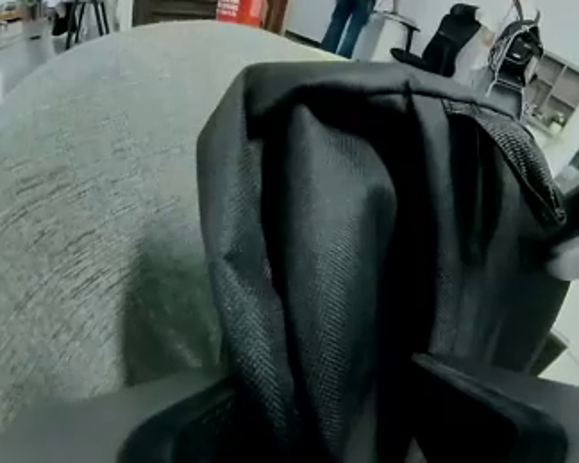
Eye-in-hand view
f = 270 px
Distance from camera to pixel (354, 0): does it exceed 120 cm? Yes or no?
yes
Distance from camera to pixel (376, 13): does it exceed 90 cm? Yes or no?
yes
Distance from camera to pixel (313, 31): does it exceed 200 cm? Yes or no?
yes
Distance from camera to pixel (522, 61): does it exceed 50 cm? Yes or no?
yes
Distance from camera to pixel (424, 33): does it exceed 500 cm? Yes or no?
no
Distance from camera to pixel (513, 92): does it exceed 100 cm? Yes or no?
yes
